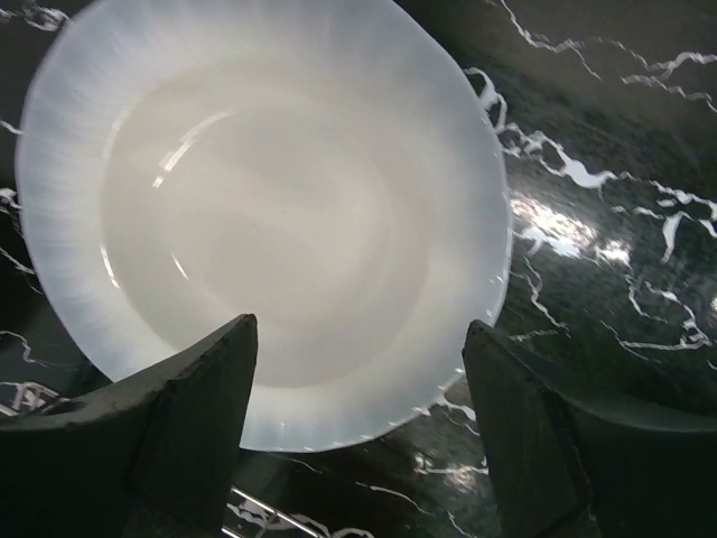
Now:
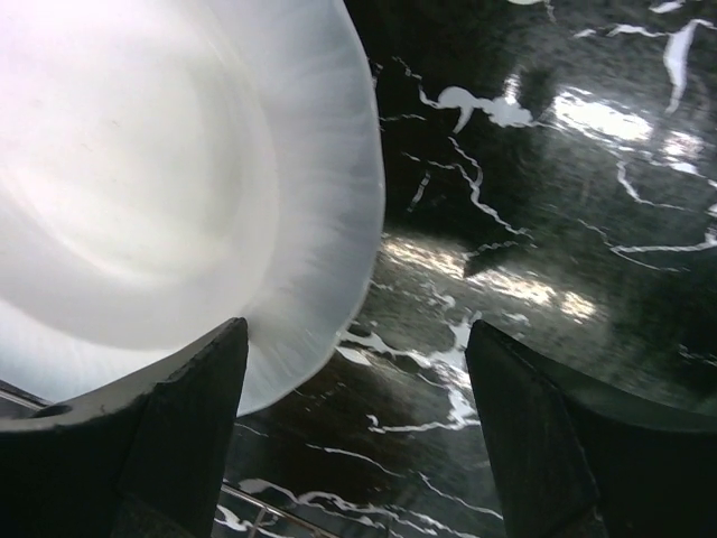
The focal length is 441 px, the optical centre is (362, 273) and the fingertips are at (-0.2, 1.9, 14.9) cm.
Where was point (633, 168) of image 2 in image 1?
[639, 292]
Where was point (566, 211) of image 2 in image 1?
[593, 314]
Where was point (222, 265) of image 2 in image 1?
[337, 331]
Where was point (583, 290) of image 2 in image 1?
[597, 371]
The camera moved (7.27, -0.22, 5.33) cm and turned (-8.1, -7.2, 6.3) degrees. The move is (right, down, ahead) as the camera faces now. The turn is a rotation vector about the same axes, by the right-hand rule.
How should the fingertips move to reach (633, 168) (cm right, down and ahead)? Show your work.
In image 1: (639, 292)
Lens distortion: small
With the camera's turn undone = (639, 292) rotated by (8.1, 7.2, -6.3) degrees = (723, 191)
Disparity in x = 723 − 633 = 90 px
Pixels from centre = 723 − 362 = 361 px
Depth = (focal length × move right − pixels from centre × move ahead) / disparity = (441 × 7.27 − 361 × 5.33) / 90 = (3206.07 − 1924.13) / 90 = 1281.94 / 90 = 14.2 cm
Right of the camera = (x − centre x) × depth / focal length = (633 − 362) × 14.2 / 441 = 8.7 cm
Down from the camera = (y − centre y) × depth / focal length = (168 − 273) × 14.2 / 441 = -3.4 cm
From the fingertips = (right, down, depth) − fingertips = (8.7, -3.4, 14.2) − (-0.2, 1.9, 14.9) = (8.9, -5.3, -0.7) cm
Would closing now pinch that exact spot? no
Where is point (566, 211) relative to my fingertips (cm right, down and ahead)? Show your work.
In image 1: (593, 314)
Lens distortion: small
With the camera's turn undone = (593, 314) rotated by (8.1, 7.2, -6.3) degrees = (669, 221)
Disparity in x = 669 − 566 = 103 px
Pixels from centre = 669 − 362 = 307 px
Depth = (focal length × move right − pixels from centre × move ahead) / disparity = (441 × 7.27 − 307 × 5.33) / 103 = (3206.07 − 1636.31) / 103 = 1569.76 / 103 = 15.2 cm
Right of the camera = (x − centre x) × depth / focal length = (566 − 362) × 15.2 / 441 = 7.0 cm
Down from the camera = (y − centre y) × depth / focal length = (211 − 273) × 15.2 / 441 = -2.1 cm
From the fingertips = (right, down, depth) − fingertips = (7.0, -2.1, 15.2) − (-0.2, 1.9, 14.9) = (7.2, -4.0, 0.3) cm
Would closing now pinch that exact spot? no
